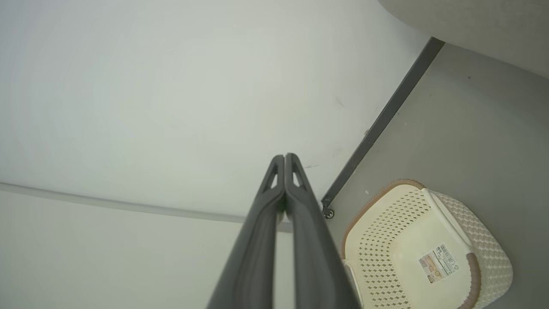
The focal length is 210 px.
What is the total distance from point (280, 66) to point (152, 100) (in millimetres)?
340

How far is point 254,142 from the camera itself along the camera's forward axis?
65.7 cm

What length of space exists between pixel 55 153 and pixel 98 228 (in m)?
0.272

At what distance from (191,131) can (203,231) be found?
40.2cm

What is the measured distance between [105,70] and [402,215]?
0.768 m

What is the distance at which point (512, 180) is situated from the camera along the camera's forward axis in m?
0.348

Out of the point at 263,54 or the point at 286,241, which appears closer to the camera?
the point at 263,54

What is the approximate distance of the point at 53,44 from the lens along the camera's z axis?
0.441 m

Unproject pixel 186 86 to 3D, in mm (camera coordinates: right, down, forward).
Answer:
(-218, -167, 527)

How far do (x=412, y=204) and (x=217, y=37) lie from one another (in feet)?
1.819

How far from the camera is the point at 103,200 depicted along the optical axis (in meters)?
0.758

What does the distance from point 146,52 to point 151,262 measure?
618 millimetres

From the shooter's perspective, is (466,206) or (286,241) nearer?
(466,206)

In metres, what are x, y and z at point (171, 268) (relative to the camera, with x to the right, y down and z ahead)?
(-0.328, 0.370, 0.675)

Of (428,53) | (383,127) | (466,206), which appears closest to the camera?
(466,206)

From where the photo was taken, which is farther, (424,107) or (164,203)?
(164,203)

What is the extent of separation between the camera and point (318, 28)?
0.467 m

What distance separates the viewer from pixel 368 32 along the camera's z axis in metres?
0.482

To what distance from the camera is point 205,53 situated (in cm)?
48.2

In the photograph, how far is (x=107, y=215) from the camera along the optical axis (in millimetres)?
731

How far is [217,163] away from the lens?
2.299 ft

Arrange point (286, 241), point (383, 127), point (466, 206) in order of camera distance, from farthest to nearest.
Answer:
point (286, 241) → point (383, 127) → point (466, 206)

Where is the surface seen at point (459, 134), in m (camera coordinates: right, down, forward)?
(0.402, -0.042, 0.451)
